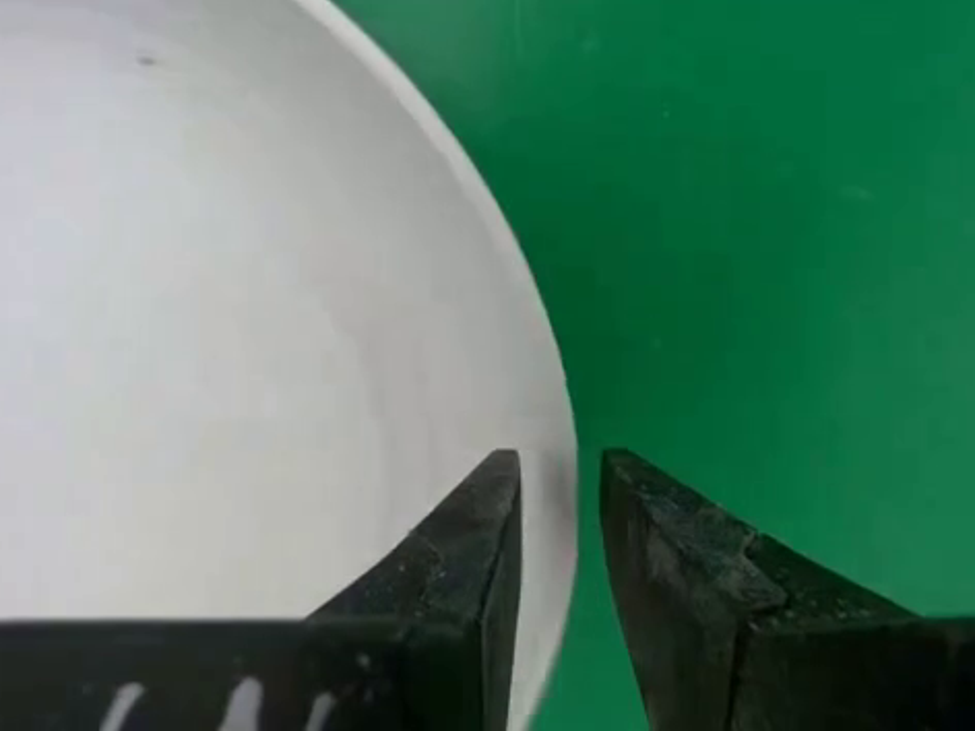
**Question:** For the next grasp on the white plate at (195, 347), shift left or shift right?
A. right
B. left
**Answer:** B

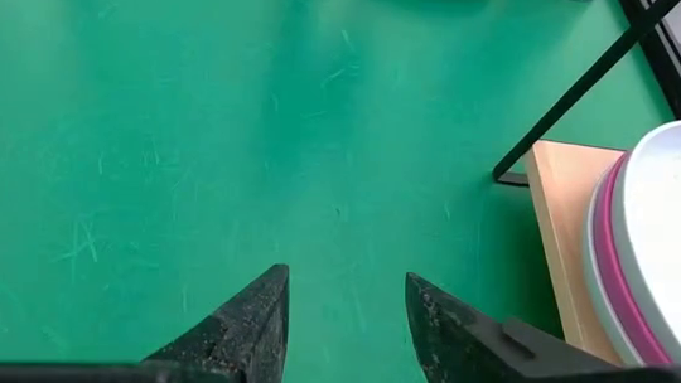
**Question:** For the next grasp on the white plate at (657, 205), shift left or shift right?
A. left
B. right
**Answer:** B

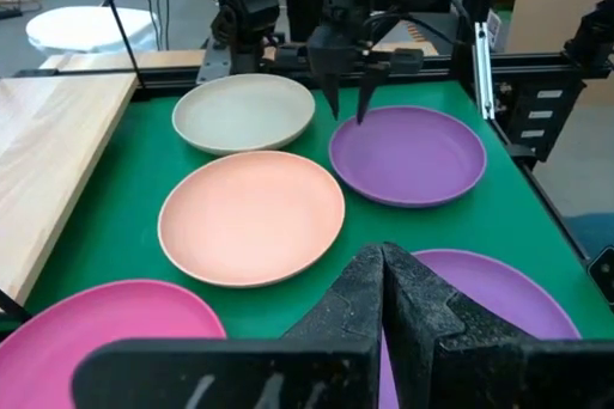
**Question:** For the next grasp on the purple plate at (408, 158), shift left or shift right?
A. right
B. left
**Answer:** A

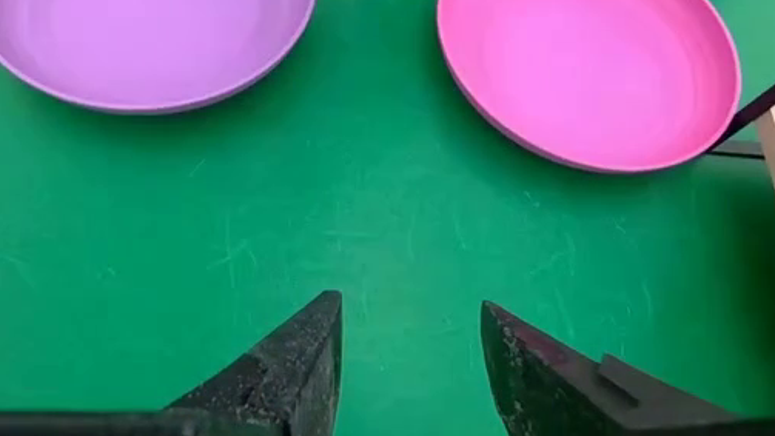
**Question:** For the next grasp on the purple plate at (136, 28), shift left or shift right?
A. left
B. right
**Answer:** A

